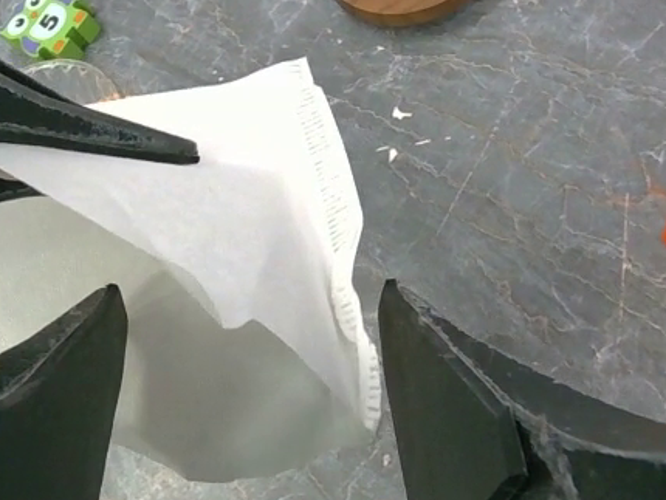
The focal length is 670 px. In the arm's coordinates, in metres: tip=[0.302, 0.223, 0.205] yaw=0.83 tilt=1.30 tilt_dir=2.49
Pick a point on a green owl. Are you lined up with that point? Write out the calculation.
Green owl: at (54, 28)
Going straight down, the gripper lands at: (251, 300)
Error right in the picture: about -0.205 m
Error up in the picture: about 0.264 m
Picture right, in the arm's axes = (cos(yaw), sin(yaw)) = (cos(0.83), sin(0.83)) = (0.675, 0.738)
Picture up, in the arm's axes = (-sin(yaw), cos(yaw)) = (-0.738, 0.675)
Move = error right * picture right + error up * picture up = -0.205 * (0.675, 0.738) + 0.264 * (-0.738, 0.675) = (-0.333, 0.027) m
Goal = tip + move = (0.302, 0.223) + (-0.333, 0.027) = (-0.031, 0.250) m
Distance to move = sqrt((-0.333)^2 + 0.027^2) = 0.334 m
Lined up (within 0.02 m)? 0.334 >= 0.02, so no
